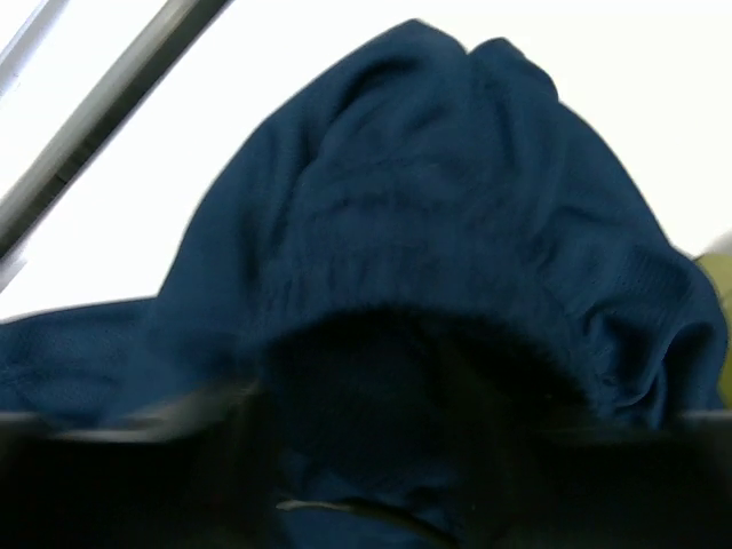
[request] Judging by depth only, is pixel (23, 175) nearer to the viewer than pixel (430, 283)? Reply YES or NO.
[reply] NO.
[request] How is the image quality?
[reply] The background is overexposed, while the lower part of the photo is dark and blurry.
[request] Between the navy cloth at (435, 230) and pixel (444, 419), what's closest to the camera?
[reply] navy cloth at (435, 230)
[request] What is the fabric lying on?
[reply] The fabric is lying on a bright white surface.
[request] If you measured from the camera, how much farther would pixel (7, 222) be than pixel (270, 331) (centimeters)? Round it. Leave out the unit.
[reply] 2
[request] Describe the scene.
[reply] A crumpled dark blue piece of fabric with a gathered, ribbed-looking band fills most of the view against a bright white surface. A grey metallic bar crosses the upper left corner, and part of a yellow-green object shows at the right edge. Dark, blurry shapes, likely the gripper, cover the bottom corners.
